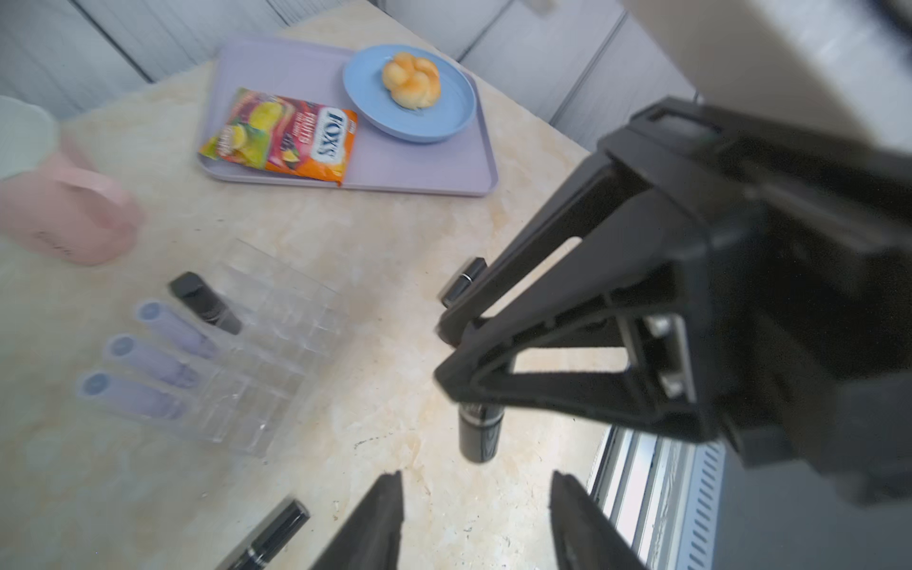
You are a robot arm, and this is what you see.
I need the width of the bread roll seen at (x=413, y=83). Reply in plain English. About 86 mm, judging by the image.
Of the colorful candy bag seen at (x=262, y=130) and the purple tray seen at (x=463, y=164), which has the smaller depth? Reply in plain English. The colorful candy bag is the nearer one.
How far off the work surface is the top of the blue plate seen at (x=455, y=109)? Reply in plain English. Its top is 28 mm up.
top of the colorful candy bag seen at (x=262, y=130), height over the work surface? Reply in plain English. Its top is 40 mm up.
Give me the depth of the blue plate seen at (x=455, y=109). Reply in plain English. Approximately 498 mm.
